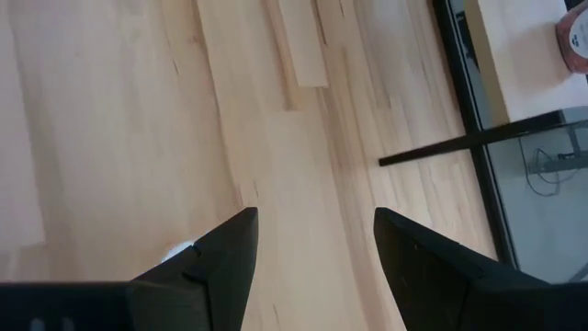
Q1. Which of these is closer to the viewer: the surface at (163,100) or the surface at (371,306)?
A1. Looks like the surface at (163,100).

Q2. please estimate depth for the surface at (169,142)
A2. It's roughly 251 millimetres from the lens.

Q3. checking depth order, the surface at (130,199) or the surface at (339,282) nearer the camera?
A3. The surface at (130,199), by the look of it.

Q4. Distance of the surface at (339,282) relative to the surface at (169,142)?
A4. About 218 millimetres apart.

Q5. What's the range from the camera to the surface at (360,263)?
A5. Roughly 330 millimetres.

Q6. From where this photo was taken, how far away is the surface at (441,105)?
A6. About 448 millimetres from the camera.

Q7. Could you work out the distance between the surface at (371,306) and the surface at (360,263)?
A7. 50 millimetres

